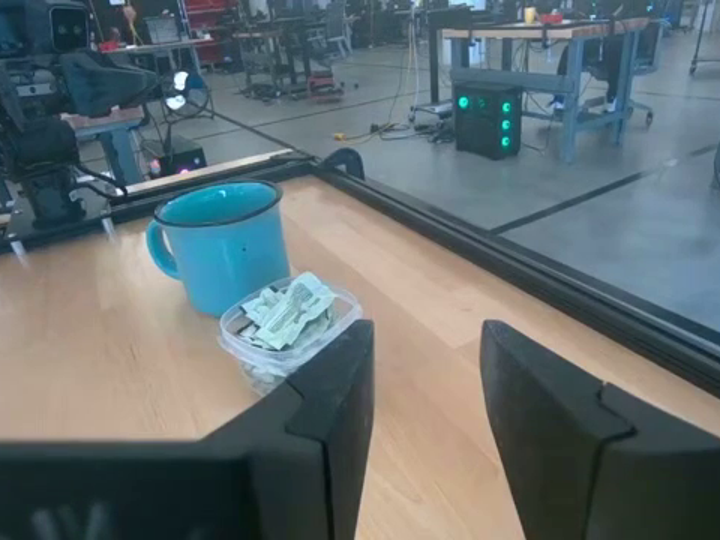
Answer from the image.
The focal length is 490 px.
how far the surface at (488, 198) from the surface at (426, 102)
I need it in centimeters.
Answer:
197 cm
Quick one: depth of the surface at (216, 123), in centimeters?
Answer:
479 cm
what is distance of the surface at (668, 48) to the camera
I need it in centimeters.
Answer:
461 cm
What is the depth value of the surface at (597, 60), in centimeters?
Answer:
360 cm
Could you estimate how far the surface at (426, 102) is from the camera, in centimeters?
Answer:
461 cm
Given the surface at (453, 434) and the surface at (645, 233), return the one farther from the camera.
Answer:
the surface at (645, 233)
Give the depth of the surface at (488, 198) relative to the camera. I need it in centimeters.
Answer:
302 cm
Based on this photo, what's the distance between the surface at (453, 434) and the surface at (668, 48), in centimeters?
Answer:
571 cm
